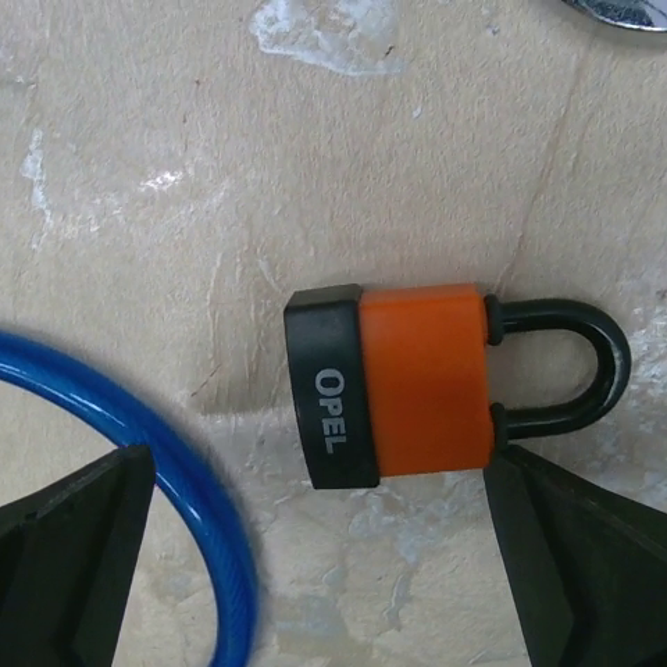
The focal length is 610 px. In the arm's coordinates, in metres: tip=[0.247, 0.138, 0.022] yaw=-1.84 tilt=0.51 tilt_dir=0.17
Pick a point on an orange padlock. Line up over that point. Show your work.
Orange padlock: at (396, 416)
Going straight down, the gripper lands at: (320, 448)
Offset right in the image ~ 0.019 m
Offset up in the image ~ 0.017 m
Image right, in the arm's axes = (cos(yaw), sin(yaw)) = (cos(-1.84), sin(-1.84)) = (-0.266, -0.964)
Image up, in the arm's axes = (-sin(yaw), cos(yaw)) = (0.964, -0.266)
Move = offset right * image right + offset up * image up = 0.019 * (-0.266, -0.964) + 0.017 * (0.964, -0.266) = (0.011, -0.023) m
New position = tip + move = (0.247, 0.138) + (0.011, -0.023) = (0.258, 0.115) m
Distance to move = sqrt(0.011**2 + (-0.023)**2) = 0.025 m
Lined up before moving (within 0.02 m)? 0.025 >= 0.02, so no
